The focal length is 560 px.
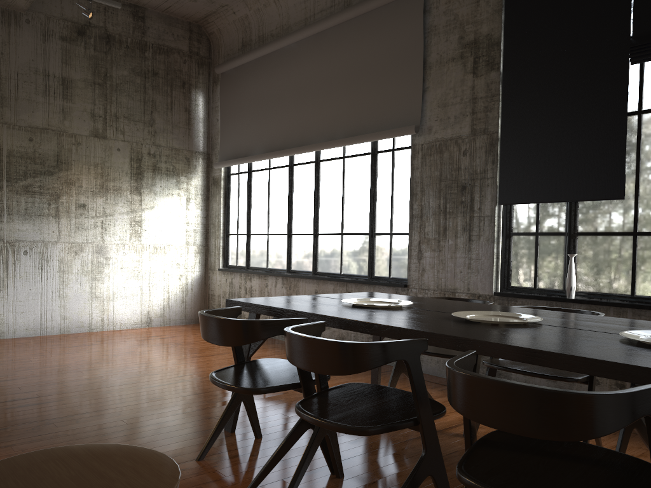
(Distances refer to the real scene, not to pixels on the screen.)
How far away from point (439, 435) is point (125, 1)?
8.28m

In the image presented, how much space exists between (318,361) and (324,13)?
6.41 m

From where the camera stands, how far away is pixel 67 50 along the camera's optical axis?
27.7 feet

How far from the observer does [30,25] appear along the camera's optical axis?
8101 mm

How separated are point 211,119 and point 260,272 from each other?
10.4ft

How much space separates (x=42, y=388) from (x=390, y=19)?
219 inches

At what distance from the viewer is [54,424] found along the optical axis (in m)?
4.34

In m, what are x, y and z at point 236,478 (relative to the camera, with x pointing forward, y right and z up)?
(3.42, -0.54, -1.31)

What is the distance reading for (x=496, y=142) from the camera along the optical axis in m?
5.74

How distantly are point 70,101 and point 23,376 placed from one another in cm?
454

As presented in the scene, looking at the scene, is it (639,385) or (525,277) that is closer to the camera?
(639,385)

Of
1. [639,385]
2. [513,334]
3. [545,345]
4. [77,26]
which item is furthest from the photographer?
[77,26]

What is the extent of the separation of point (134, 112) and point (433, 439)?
8063 mm

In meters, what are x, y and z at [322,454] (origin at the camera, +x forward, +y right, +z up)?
(3.84, -0.02, -1.31)

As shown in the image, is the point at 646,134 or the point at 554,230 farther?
the point at 554,230

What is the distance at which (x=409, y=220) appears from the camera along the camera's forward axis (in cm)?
660

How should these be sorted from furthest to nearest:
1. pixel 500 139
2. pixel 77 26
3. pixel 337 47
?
pixel 77 26 → pixel 337 47 → pixel 500 139

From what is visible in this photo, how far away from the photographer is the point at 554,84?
5305 millimetres

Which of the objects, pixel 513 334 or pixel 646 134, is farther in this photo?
pixel 646 134

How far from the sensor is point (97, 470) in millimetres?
1107

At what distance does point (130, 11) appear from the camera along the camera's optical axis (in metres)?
9.04

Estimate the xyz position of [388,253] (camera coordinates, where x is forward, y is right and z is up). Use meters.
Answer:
(6.99, 0.78, 0.10)

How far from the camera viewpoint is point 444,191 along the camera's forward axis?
6234mm
